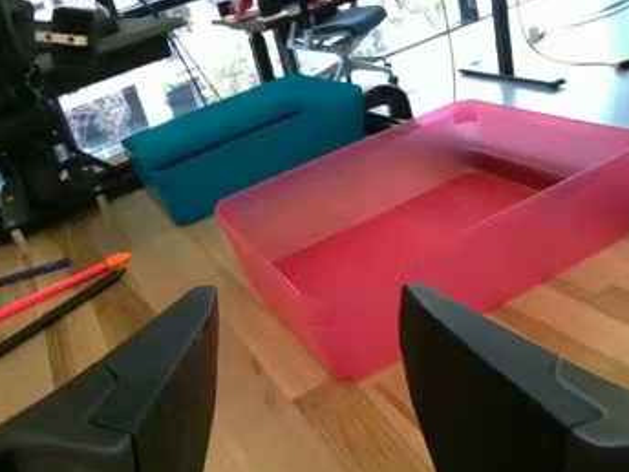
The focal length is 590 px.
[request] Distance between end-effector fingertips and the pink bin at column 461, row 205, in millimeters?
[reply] 430 mm.
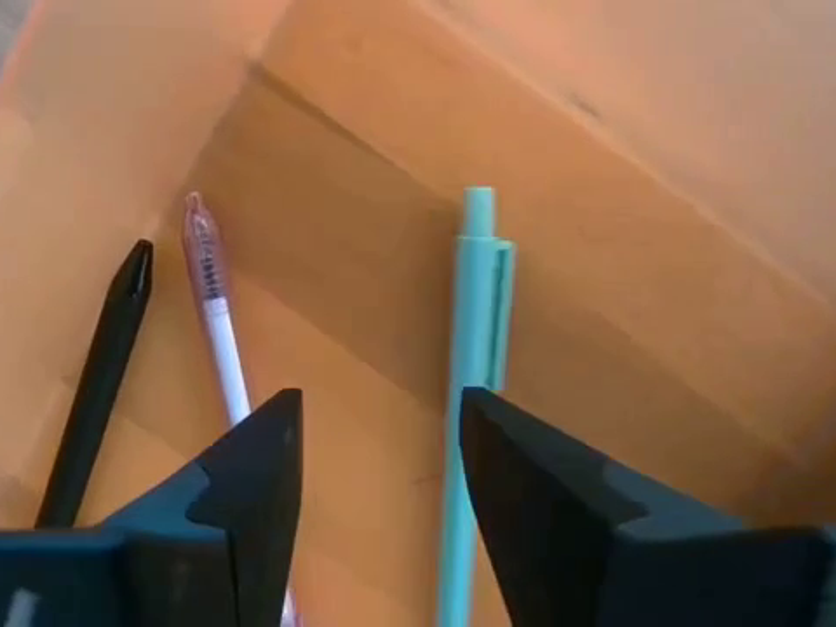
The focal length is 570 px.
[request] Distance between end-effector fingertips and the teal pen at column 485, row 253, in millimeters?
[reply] 49 mm.
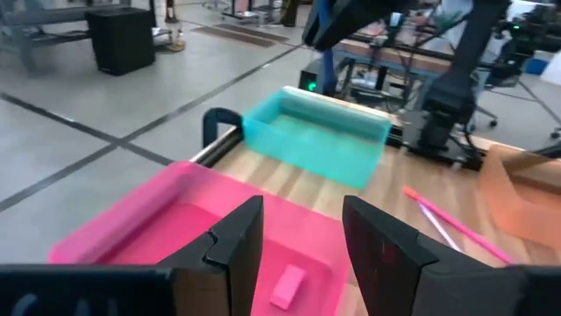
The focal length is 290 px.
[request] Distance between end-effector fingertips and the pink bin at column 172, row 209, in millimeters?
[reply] 332 mm.
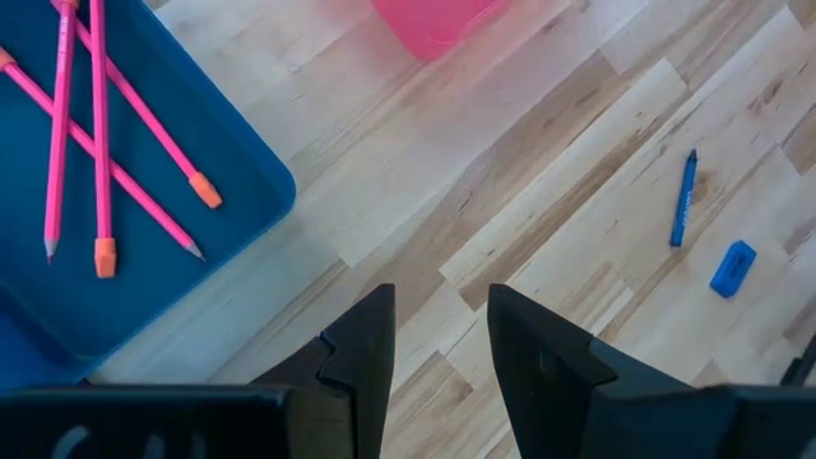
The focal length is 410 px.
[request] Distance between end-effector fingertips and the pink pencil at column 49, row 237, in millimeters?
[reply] 272 mm.
